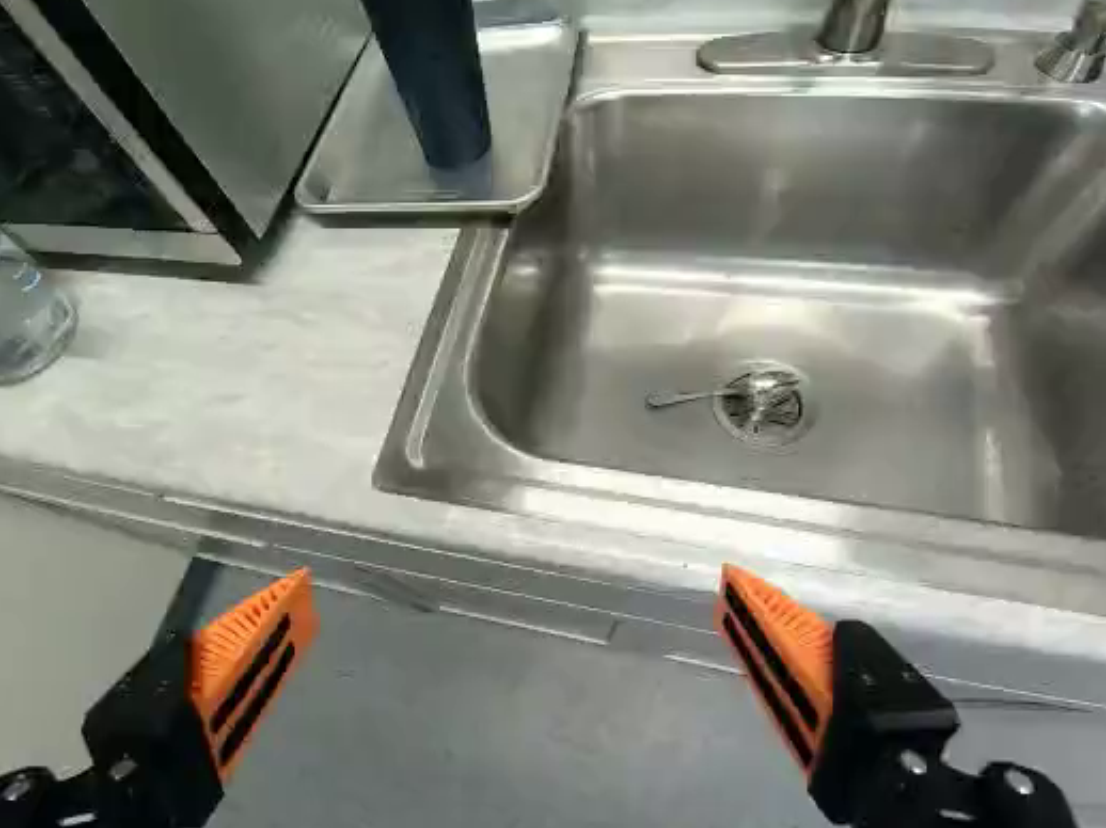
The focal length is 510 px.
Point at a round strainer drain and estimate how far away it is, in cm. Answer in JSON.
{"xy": [763, 408], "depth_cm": 58.2}
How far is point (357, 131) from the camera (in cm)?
53.2
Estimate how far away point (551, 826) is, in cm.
98.2
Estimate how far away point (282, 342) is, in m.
0.445
